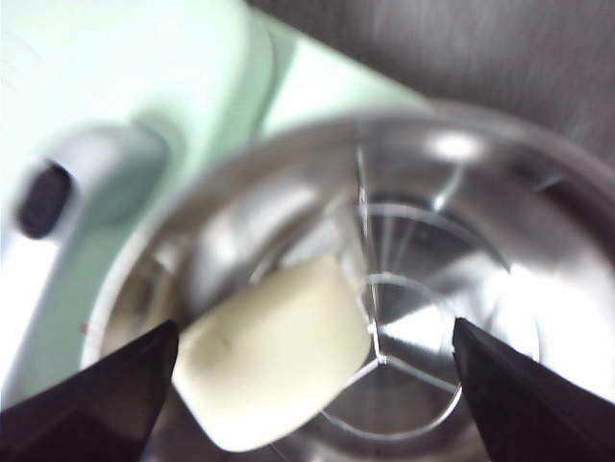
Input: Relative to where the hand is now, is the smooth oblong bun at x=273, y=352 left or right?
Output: Left, I think.
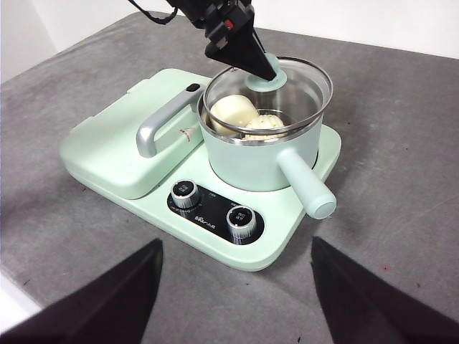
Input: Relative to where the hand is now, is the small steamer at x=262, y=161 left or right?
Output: Right, I think.
